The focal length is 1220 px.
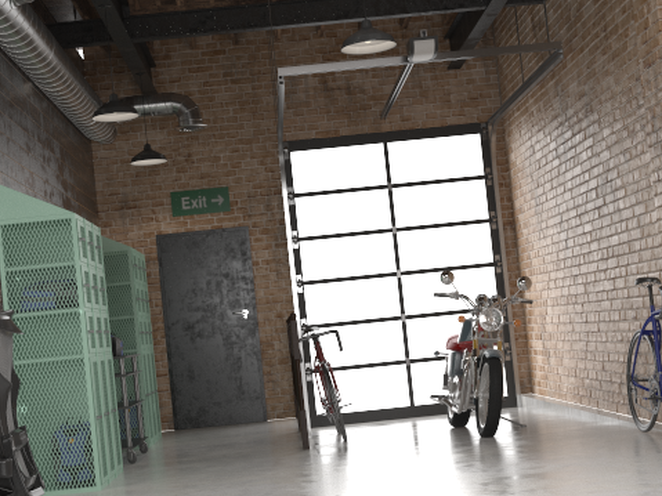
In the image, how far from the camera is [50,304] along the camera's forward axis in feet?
26.3

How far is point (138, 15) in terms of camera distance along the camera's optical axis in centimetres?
1073

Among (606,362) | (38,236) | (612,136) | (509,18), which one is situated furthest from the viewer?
(509,18)

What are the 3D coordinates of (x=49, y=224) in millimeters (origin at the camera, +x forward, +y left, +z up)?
(8059, 1865, 155)

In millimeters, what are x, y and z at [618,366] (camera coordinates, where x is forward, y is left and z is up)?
(9672, -2262, -938)

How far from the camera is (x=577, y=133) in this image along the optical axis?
1029 centimetres

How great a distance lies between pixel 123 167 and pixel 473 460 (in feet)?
22.1

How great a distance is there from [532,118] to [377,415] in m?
3.57

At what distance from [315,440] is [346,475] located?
351 cm

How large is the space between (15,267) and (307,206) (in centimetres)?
553

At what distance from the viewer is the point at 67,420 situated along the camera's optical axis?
8332mm

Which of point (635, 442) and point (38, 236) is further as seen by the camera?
point (38, 236)

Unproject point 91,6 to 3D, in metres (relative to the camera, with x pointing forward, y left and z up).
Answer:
(11.82, 2.30, 2.33)

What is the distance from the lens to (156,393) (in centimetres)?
1213

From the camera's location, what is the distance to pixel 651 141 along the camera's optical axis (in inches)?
323

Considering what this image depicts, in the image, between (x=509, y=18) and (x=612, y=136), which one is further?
(x=509, y=18)

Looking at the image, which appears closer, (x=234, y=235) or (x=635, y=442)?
(x=635, y=442)

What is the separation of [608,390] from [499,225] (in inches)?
137

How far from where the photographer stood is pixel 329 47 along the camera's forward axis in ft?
43.7

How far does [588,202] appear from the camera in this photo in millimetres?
10173

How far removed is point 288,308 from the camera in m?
13.1

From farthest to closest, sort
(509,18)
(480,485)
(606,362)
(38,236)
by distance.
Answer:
(509,18) → (606,362) → (38,236) → (480,485)

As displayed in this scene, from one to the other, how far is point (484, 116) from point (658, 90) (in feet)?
17.7
